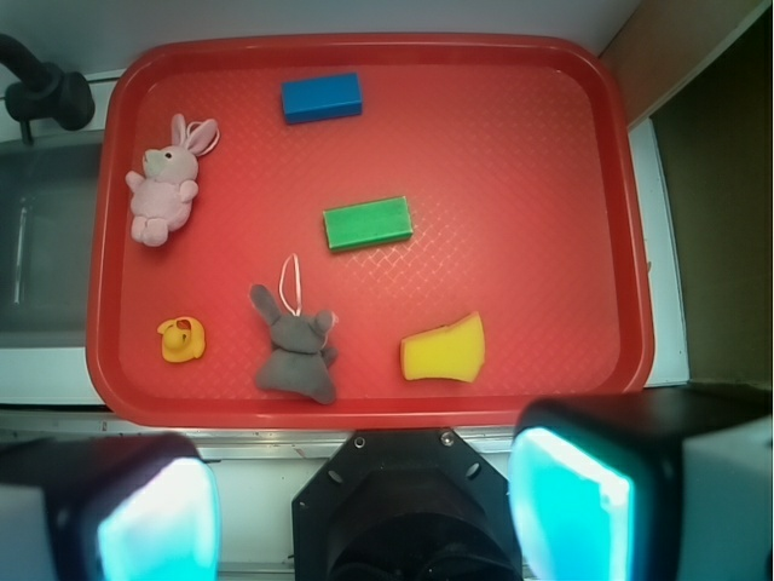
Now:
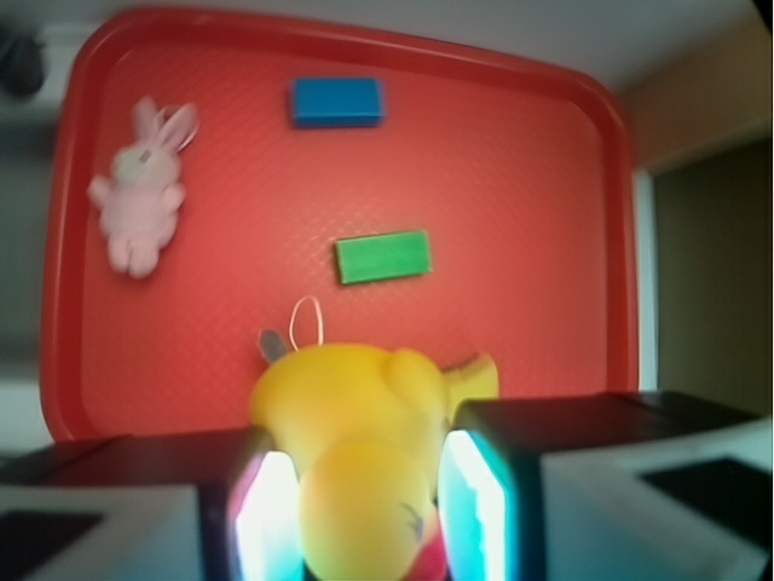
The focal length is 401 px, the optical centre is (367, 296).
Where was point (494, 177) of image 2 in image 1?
[474, 145]
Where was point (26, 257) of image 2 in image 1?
[81, 245]
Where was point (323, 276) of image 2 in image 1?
[315, 245]
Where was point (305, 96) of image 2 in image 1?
[293, 95]
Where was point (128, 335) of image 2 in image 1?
[156, 303]
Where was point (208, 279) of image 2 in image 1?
[218, 253]
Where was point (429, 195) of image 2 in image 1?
[411, 167]
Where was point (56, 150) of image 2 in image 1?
[103, 159]
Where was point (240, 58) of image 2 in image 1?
[242, 74]
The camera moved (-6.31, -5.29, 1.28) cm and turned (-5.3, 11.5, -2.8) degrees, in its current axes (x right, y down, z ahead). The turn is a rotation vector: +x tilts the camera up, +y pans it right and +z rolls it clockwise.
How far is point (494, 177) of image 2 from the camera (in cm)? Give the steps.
Same point in image 1: (474, 145)
Lens distortion: small
Without the rotation = (474, 145) rotated by (5.3, -11.5, 2.8) degrees = (402, 111)
Parallax in x = 402 − 494 = -92 px
Pixels from centre = 402 − 367 = 35 px
Depth = (focal length × move right − pixels from centre × move ahead) ÷ parallax = (401 × (-6.31) − 35 × 1.28) ÷ (-92) = (-2530.31 − 44.8) ÷ (-92) = -2575.11 ÷ (-92) = 28.0 cm
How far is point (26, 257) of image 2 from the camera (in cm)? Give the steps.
Same point in image 1: (81, 245)
Lens distortion: too large to triangulate
Estimated depth ≈ 22.7 cm
